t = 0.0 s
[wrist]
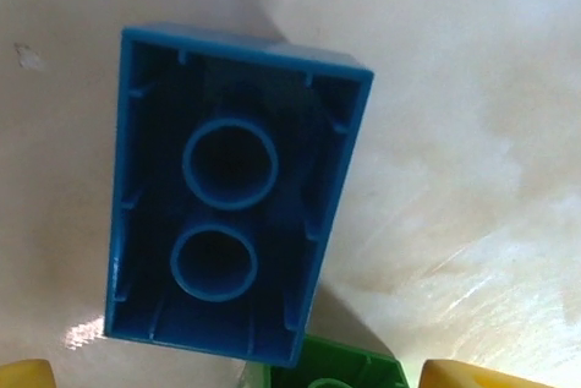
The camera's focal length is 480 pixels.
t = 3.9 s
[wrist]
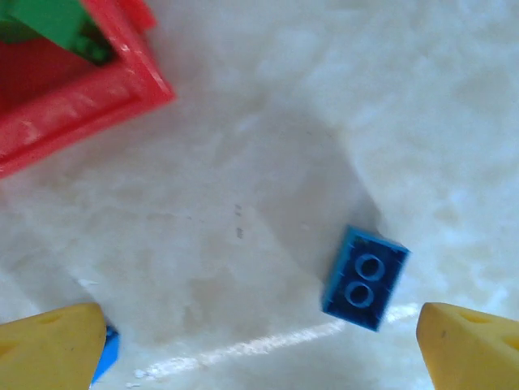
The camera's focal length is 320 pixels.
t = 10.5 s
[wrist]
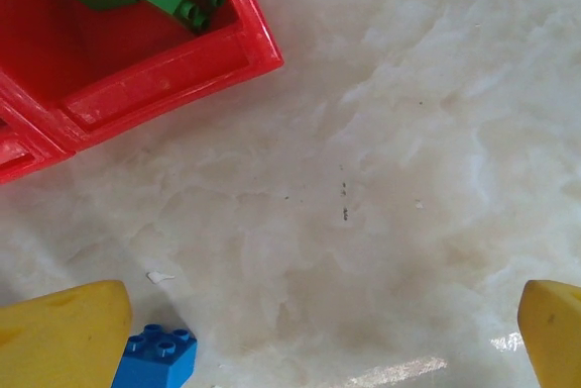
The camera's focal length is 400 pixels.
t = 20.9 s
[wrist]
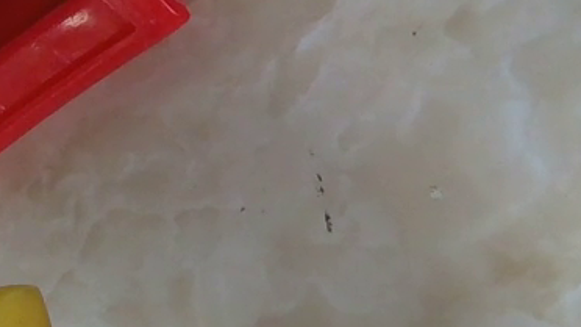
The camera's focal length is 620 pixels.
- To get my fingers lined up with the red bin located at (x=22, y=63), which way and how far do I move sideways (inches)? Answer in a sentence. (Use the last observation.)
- The side-to-side move that centers the gripper on the red bin located at (x=22, y=63) is 4.3 inches left.
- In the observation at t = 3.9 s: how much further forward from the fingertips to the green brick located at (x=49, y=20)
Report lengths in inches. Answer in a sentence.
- Looking down the gripper's axis, the fingertips are behind the green brick located at (x=49, y=20) by 4.8 inches.
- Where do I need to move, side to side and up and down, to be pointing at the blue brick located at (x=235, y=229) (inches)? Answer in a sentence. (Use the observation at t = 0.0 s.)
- To aim the arm at the blue brick located at (x=235, y=229), jog it 0.0 inches left and 1.5 inches up.
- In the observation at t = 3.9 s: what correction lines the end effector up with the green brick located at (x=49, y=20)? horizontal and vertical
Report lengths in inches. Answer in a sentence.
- Centering the claw on the green brick located at (x=49, y=20) means moving it 4.3 inches left and 3.3 inches up.
